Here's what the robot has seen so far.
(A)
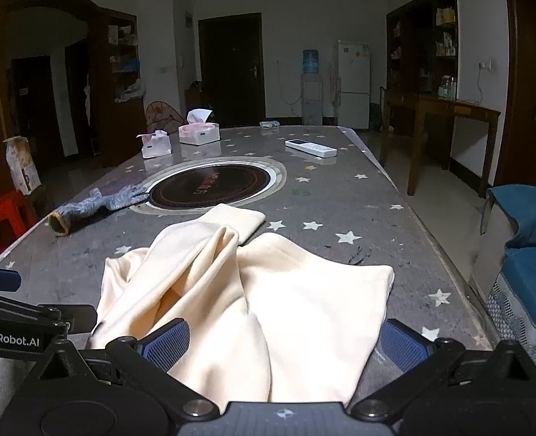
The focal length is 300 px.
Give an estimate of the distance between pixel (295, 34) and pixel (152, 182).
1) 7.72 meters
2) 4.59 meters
2)
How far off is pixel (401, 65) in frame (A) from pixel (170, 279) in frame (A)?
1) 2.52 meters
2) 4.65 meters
2)
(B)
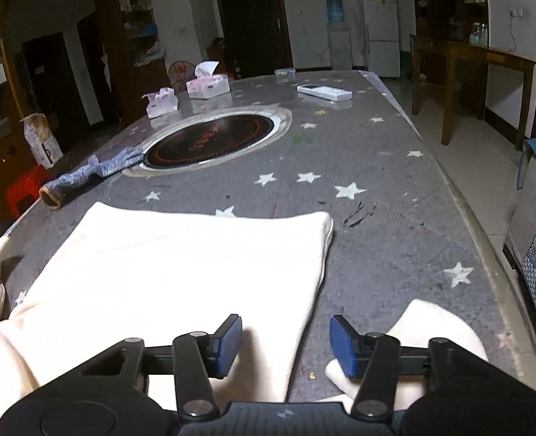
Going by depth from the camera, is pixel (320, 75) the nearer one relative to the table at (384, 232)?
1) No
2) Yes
1)
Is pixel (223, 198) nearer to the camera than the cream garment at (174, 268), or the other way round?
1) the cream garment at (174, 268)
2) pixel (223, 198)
1)
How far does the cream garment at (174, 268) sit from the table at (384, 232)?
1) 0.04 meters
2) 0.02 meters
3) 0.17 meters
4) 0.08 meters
3)
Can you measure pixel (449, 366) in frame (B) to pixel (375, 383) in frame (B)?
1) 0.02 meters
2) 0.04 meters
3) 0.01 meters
1)
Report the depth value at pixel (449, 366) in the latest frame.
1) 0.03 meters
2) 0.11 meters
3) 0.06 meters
3)
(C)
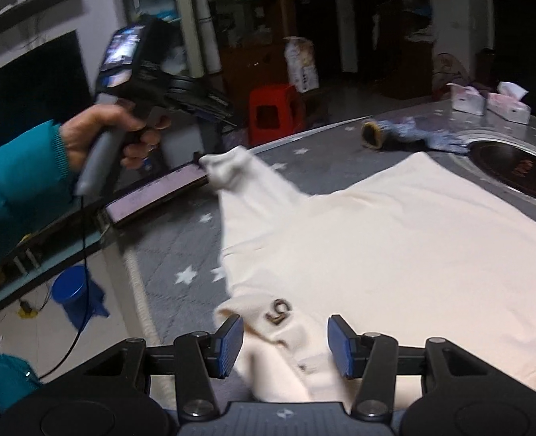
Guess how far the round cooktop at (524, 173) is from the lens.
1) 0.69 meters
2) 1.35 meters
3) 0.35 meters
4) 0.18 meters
3)
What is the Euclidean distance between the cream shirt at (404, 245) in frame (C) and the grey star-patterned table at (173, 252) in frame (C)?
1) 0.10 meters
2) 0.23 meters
2)
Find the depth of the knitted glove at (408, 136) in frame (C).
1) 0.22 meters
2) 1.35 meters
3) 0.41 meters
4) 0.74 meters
3)
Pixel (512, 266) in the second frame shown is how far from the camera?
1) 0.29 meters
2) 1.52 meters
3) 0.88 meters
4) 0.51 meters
3)
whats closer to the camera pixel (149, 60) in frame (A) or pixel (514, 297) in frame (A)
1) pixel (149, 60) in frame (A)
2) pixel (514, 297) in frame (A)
2)
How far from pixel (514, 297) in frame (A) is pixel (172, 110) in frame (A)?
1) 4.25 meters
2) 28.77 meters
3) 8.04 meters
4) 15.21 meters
1)
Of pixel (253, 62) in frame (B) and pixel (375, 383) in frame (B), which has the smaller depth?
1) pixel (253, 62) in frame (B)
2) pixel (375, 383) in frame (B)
2)
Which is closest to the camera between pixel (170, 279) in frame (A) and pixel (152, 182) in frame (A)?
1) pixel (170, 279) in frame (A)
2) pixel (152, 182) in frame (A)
1)
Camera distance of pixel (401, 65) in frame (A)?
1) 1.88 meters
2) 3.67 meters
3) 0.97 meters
2)
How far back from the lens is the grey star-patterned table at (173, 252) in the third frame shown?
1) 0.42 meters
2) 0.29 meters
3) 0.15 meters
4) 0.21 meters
2)
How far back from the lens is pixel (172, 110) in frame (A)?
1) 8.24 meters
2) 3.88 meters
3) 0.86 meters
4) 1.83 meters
2)
